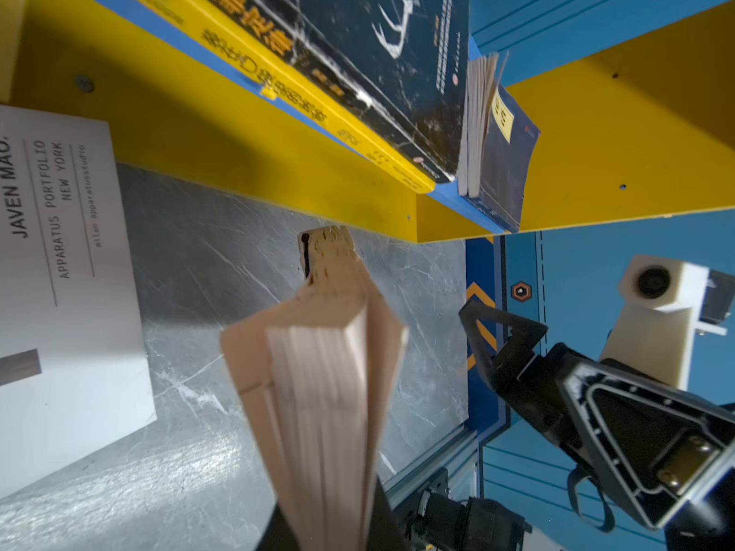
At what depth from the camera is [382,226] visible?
449 millimetres

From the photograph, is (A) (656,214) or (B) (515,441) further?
(B) (515,441)

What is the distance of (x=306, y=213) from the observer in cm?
33.4

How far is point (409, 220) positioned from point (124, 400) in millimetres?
439

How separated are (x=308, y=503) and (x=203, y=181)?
0.235 m

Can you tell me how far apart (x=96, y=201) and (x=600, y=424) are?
0.281 m

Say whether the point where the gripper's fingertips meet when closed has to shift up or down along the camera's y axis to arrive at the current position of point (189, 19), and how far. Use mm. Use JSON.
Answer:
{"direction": "up", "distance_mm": 125}

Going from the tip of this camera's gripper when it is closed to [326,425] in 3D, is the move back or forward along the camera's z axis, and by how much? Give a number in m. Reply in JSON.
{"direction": "back", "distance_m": 0.027}

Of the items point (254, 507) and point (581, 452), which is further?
point (254, 507)

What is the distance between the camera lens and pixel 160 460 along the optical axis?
0.208 meters

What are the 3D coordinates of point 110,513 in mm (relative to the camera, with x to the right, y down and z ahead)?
(-166, 144, 182)

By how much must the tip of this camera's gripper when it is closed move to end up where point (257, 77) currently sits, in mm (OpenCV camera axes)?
(-31, -122, 21)

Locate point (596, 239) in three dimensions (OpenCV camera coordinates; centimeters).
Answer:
(47.7, -7.2, 71.6)

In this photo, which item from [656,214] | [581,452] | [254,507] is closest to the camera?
[581,452]

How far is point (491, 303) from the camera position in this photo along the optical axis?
815 millimetres

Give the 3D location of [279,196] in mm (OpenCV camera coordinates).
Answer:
(-88, -73, 294)

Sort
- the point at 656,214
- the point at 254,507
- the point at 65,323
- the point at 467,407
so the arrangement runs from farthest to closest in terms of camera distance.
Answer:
the point at 467,407
the point at 656,214
the point at 254,507
the point at 65,323

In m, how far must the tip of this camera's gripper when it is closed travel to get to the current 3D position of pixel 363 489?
0.029

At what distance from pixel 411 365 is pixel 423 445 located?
14.2 centimetres

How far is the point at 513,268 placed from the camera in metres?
0.797

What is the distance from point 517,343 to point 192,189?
0.958ft

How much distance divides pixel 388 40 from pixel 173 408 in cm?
26.1

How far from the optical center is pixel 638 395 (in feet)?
0.549

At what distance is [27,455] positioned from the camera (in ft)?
0.447

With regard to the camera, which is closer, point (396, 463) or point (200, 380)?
point (200, 380)

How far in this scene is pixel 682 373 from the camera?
0.694 ft

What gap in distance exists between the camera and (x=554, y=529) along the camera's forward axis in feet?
2.353
